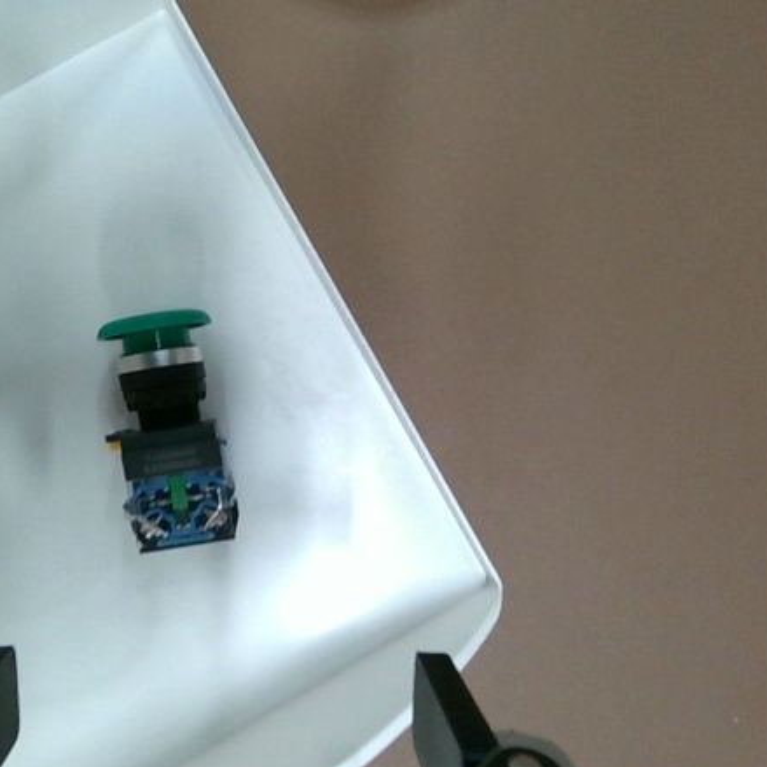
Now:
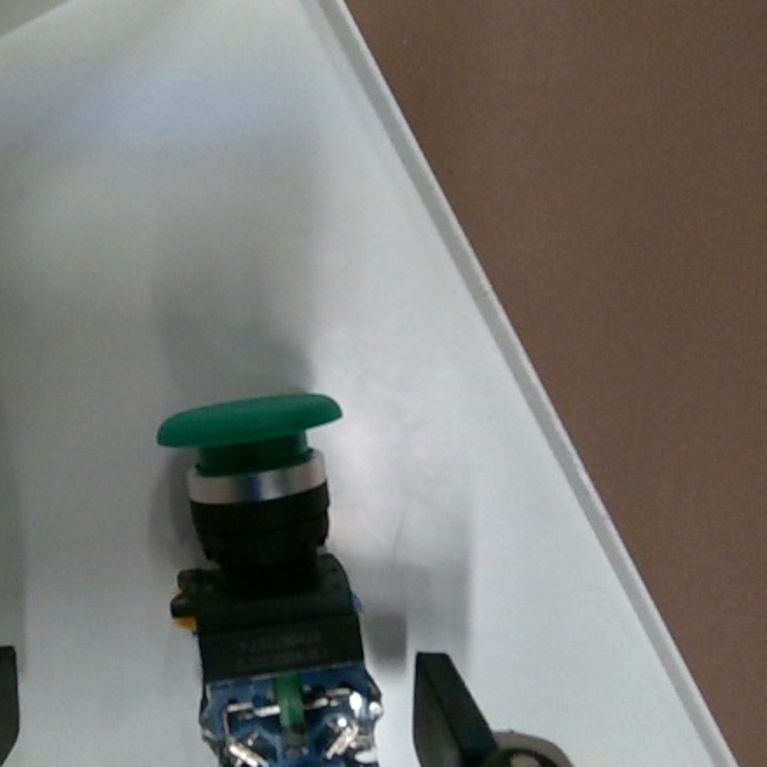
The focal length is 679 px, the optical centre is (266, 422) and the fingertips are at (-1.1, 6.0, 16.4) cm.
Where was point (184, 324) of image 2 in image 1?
[118, 277]
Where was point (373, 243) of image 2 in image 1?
[240, 220]
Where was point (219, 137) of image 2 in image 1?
[139, 155]
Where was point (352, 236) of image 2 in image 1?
[226, 215]
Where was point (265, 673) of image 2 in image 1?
[163, 475]
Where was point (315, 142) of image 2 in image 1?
[201, 156]
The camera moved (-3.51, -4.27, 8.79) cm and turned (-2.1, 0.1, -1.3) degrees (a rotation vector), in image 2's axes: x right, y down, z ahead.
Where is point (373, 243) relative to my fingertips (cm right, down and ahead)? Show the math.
Same point in image 1: (240, 220)
Lens distortion: small
Corrected for the turn = (240, 220) rotated by (2.1, -0.1, 1.3) degrees = (243, 192)
Shift in x = 243 - 373 = -130 px
Pixels from centre = 243 - 266 = -23 px
Depth = (focal length * move right - pixels from centre * move ahead) / shift = (679 * (-3.51) - (-23) * 8.79) / (-130) = (-2383.29 - (-202.17)) / (-130) = -2181.12 / (-130) = 16.8 cm
Right of the camera = (x - centre x) * depth / focal length = (373 - 266) * 16.8 / 679 = 2.6 cm
Down from the camera = (y - centre y) * depth / focal length = (243 - 422) * 16.8 / 679 = -4.4 cm
Offset = (right, down, depth) - fingertips = (2.6, -4.4, 16.8) - (-1.1, 6.0, 16.4) = (3.7, -10.4, 0.4) cm
Between the fingers? no
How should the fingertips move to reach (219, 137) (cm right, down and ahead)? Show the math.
Same point in image 1: (139, 155)
Lens distortion: small
Corrected for the turn = (139, 155) rotated by (2.1, -0.1, 1.3) degrees = (142, 123)
Shift in x = 142 - 219 = -77 px
Pixels from centre = 142 - 266 = -124 px
Depth = (focal length * move right - pixels from centre * move ahead) / shift = (679 * (-3.51) - (-124) * 8.79) / (-77) = (-2383.29 - (-1089.96)) / (-77) = -1293.33 / (-77) = 16.8 cm
Right of the camera = (x - centre x) * depth / focal length = (219 - 266) * 16.8 / 679 = -1.2 cm
Down from the camera = (y - centre y) * depth / focal length = (137 - 422) * 16.8 / 679 = -7.1 cm
Offset = (right, down, depth) - fingertips = (-1.2, -7.1, 16.8) - (-1.1, 6.0, 16.4) = (-0.1, -13.1, 0.4) cm
Between the fingers? no
